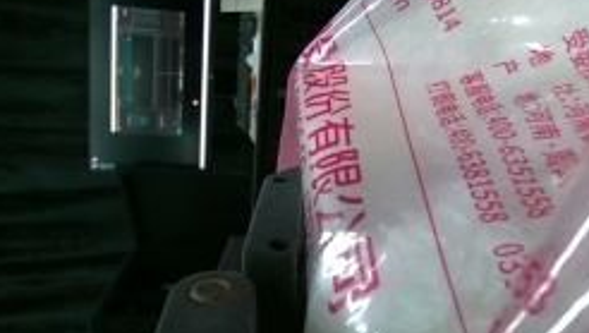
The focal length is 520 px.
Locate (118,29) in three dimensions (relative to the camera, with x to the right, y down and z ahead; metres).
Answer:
(-0.518, -0.403, 1.644)

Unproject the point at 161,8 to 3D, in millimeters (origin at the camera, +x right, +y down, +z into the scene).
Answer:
(-390, -468, 1641)

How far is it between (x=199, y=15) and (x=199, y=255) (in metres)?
0.809

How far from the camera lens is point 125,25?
164.4 cm

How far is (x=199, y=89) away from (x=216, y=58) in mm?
109

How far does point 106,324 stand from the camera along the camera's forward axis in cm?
158.0

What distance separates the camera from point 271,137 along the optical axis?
1191 mm

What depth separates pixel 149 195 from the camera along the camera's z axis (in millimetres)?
1802

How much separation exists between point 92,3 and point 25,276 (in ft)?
3.631

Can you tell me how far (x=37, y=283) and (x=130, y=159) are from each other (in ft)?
2.601

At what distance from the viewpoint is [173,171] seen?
1691 millimetres

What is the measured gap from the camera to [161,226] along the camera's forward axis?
1.854 metres

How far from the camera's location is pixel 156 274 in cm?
184.8

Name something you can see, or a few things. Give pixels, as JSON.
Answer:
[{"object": "bag", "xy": [506, 202]}]

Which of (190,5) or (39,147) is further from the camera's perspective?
(39,147)

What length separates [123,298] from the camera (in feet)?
5.495

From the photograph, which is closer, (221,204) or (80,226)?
(221,204)
